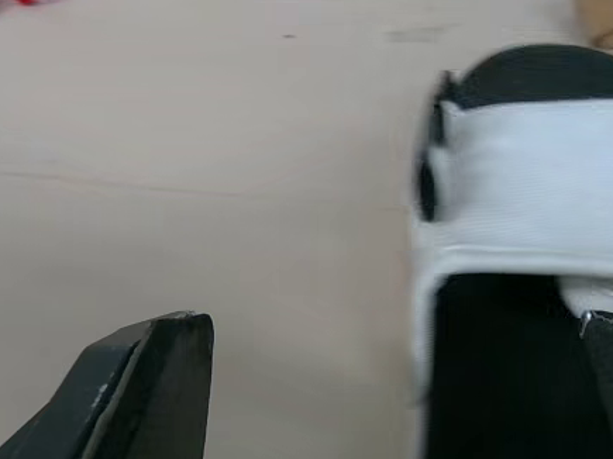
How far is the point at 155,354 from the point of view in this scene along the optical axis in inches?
2.92

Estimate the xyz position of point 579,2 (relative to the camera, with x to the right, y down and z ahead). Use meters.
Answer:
(0.134, -0.111, 0.267)

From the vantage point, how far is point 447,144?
0.552 ft

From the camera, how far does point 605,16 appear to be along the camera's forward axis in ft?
0.842

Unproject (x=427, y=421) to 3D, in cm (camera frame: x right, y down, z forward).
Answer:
(2.4, 3.8, 10.4)

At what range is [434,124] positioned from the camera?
169mm

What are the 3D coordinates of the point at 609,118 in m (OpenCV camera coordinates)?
(0.098, -0.036, 0.173)

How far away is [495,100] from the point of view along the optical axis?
0.615 ft

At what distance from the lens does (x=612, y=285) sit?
0.406 ft

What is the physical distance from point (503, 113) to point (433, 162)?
0.162 feet

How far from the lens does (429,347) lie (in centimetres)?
11.6

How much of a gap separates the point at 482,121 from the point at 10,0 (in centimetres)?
41.5

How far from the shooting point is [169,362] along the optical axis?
0.075m

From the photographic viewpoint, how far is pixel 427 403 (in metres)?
0.107
